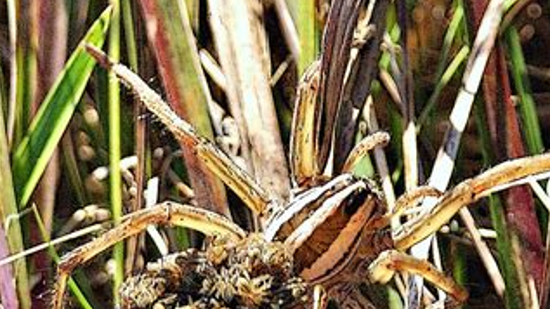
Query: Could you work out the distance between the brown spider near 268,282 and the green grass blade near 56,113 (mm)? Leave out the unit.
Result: 27
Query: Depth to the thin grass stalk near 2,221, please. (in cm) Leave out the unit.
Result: 14.4
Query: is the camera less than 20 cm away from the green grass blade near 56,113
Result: yes
